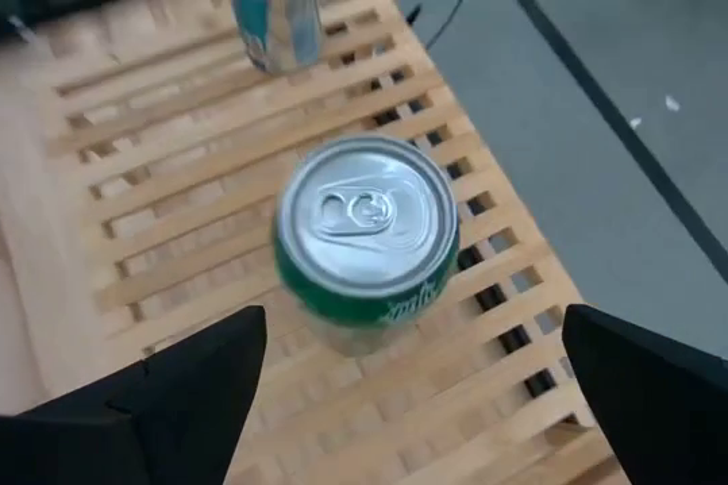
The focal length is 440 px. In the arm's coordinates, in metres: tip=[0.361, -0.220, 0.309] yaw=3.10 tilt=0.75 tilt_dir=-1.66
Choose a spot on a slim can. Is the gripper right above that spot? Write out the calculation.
Slim can: pixel (278, 22)
Spot straight below the gripper: (388, 378)
Offset right in the picture ≈ -0.066 m
Offset up in the picture ≈ 0.193 m
Picture right, in the arm's axes = (cos(yaw), sin(yaw)) = (cos(3.10), sin(3.10)) = (-0.999, 0.042)
Picture up, in the arm's axes = (-sin(yaw), cos(yaw)) = (-0.042, -0.999)
Move = offset right × picture right + offset up × picture up = -0.066 × (-0.999, 0.042) + 0.193 × (-0.042, -0.999) = (0.058, -0.196) m
Target = tip + move = (0.361, -0.220) + (0.058, -0.196) = (0.419, -0.416) m
Distance to move = √(0.058² + (-0.196)²) = 0.204 m
Lined up (within 0.02 m)? 0.204 ≥ 0.02, so no
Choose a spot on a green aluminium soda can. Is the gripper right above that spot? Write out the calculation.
Green aluminium soda can: pixel (365, 220)
Spot straight below the gripper: (388, 378)
Offset right in the picture ≈ -0.013 m
Offset up in the picture ≈ 0.034 m
Picture right, in the arm's axes = (cos(yaw), sin(yaw)) = (cos(3.10), sin(3.10)) = (-0.999, 0.042)
Picture up, in the arm's axes = (-sin(yaw), cos(yaw)) = (-0.042, -0.999)
Move = offset right × picture right + offset up × picture up = -0.013 × (-0.999, 0.042) + 0.034 × (-0.042, -0.999) = (0.012, -0.035) m
Target = tip + move = (0.361, -0.220) + (0.012, -0.035) = (0.373, -0.255) m
Distance to move = √(0.012² + (-0.035)²) = 0.037 m
Lined up (within 0.02 m)? 0.037 ≥ 0.02, so no
